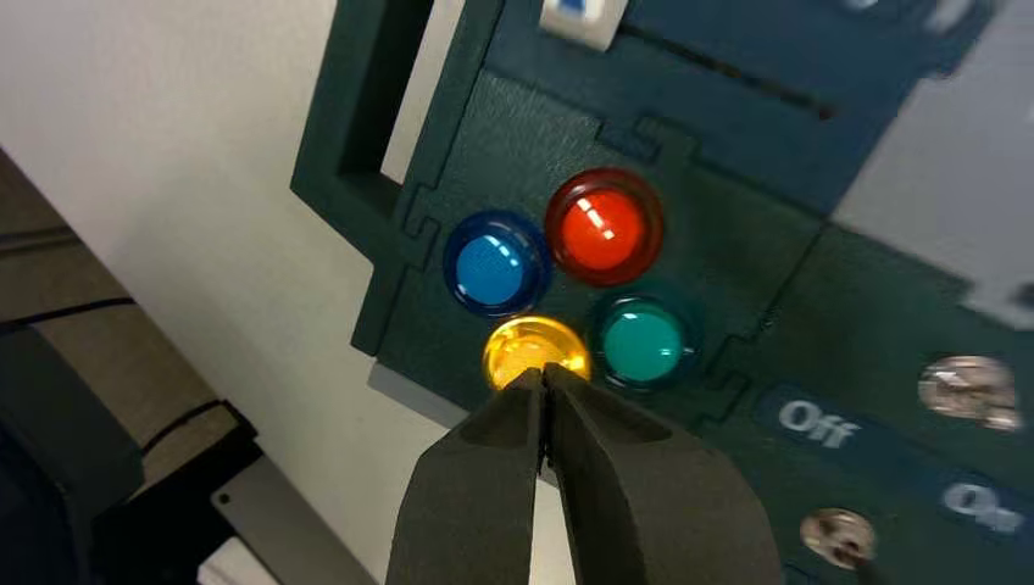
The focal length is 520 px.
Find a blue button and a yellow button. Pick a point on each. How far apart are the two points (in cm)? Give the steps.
Blue button: pixel (496, 263), depth: about 14.8 cm
Yellow button: pixel (535, 349), depth: about 15.3 cm
Difference across the image: about 2.7 cm
Depth difference = 15.3 - 14.8 = 0.5 cm
Total distance = sqrt(difference across the image^2 + depth difference^2) = sqrt(2.7^2 + 0.5^2) = 2.7 cm
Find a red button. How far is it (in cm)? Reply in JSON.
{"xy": [602, 227], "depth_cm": 13.8}
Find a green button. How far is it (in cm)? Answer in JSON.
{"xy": [643, 340], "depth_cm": 14.2}
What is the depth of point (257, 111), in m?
0.26
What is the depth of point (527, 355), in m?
0.15
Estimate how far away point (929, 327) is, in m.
0.13
